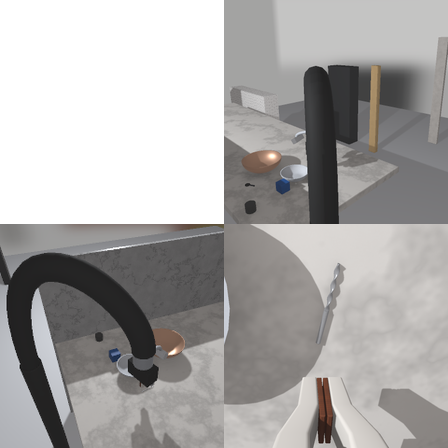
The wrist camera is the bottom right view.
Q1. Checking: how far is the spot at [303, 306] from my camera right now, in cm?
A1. about 13.9 centimeters

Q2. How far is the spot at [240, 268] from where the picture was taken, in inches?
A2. about 4.8 inches

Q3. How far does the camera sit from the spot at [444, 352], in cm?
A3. about 17.2 centimeters

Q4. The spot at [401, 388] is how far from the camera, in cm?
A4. about 18.4 centimeters

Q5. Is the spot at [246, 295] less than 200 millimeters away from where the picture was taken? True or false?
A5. true

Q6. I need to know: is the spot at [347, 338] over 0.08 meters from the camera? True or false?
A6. true

